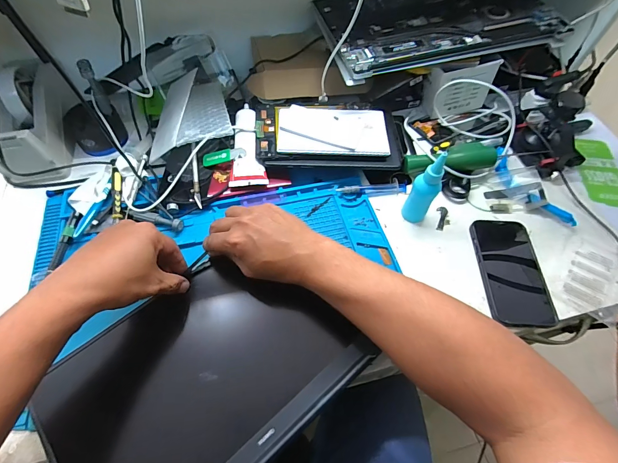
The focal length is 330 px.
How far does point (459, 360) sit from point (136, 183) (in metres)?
0.464

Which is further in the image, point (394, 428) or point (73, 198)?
point (394, 428)

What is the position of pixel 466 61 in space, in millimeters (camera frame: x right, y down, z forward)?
(247, -269, 525)

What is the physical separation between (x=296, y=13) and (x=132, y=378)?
0.668m

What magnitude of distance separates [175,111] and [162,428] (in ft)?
1.589

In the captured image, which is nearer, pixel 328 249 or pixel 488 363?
pixel 488 363

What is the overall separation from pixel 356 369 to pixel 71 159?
21.31 inches

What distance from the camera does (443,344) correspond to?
289mm

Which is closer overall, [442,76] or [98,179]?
[98,179]

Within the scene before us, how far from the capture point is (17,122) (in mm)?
471

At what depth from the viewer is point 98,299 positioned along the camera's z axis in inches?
11.32

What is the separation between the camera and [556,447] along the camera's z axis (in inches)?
9.23

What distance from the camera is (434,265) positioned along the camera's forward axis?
458 mm

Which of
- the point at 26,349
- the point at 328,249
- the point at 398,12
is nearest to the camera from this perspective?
the point at 26,349

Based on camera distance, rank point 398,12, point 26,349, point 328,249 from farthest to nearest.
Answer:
point 398,12
point 328,249
point 26,349

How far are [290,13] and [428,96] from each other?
29.5 cm

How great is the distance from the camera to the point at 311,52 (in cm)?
54.8

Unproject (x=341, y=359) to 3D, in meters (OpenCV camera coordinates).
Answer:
(0.037, 0.148, 0.385)

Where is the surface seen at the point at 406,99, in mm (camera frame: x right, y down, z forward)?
(186, -254, 633)

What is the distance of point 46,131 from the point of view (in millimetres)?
470

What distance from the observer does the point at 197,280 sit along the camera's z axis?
51.0 cm

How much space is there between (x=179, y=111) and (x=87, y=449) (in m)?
0.488

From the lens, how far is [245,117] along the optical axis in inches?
20.87
